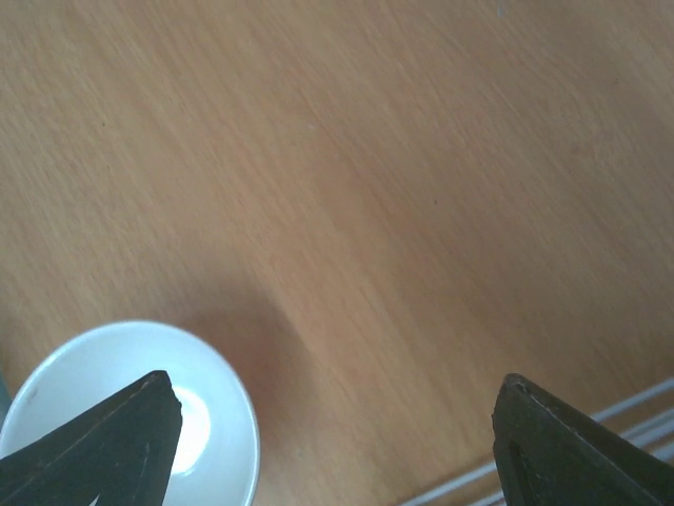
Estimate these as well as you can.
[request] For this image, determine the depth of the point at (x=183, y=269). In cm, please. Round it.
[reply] 25 centimeters
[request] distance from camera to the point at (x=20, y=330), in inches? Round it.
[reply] 10 inches
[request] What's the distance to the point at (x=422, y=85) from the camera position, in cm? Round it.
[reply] 27 centimeters
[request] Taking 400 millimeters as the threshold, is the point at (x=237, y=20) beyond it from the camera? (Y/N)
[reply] N
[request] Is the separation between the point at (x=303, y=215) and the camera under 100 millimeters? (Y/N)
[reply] N
